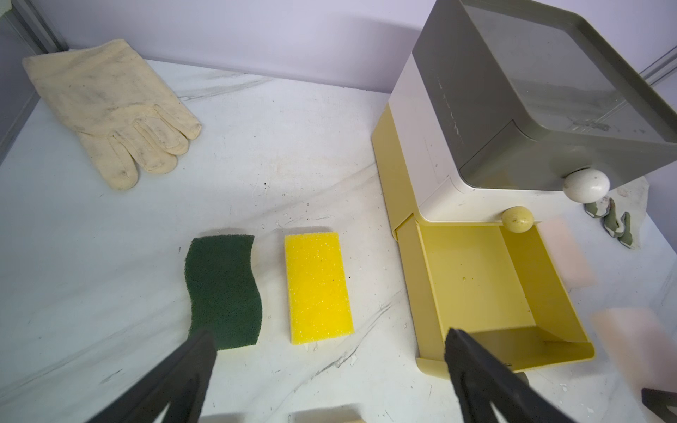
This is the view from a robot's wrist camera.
Planning a pinch grasp on the yellow sponge @ (321,318): how wide is it? Measure in centimeters. Format: JSON
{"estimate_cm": 6.7}
